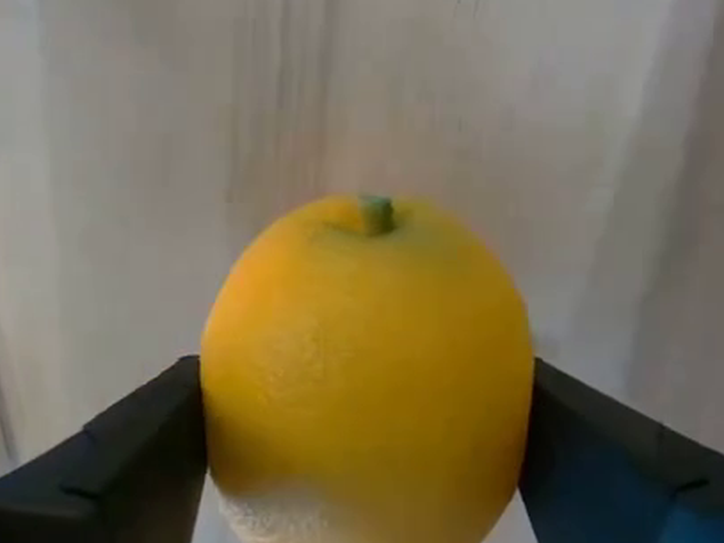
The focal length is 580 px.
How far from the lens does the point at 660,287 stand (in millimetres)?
139

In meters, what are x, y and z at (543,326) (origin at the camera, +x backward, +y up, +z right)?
(-0.144, -0.013, 0.043)

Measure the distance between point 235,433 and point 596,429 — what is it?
0.161 feet

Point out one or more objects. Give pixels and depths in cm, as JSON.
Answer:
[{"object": "round yellow-orange lemon-shaped fruit", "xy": [369, 389], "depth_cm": 7.6}]

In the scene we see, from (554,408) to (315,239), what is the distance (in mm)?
43

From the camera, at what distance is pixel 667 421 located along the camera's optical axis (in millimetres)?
152

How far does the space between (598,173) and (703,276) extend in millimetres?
35

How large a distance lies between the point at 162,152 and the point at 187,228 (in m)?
0.02

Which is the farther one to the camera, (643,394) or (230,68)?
(643,394)

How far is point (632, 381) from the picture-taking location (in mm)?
149

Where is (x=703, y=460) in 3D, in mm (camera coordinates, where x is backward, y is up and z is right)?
(-70, -22, 39)

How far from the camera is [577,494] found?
0.268 ft

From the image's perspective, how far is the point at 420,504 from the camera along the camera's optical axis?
3.14 inches

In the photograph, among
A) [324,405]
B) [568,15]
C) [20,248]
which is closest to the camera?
[324,405]

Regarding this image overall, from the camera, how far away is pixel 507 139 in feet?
0.42

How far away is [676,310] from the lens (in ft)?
0.46

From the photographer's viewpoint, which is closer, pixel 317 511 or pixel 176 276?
pixel 317 511

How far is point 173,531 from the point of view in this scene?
0.272ft
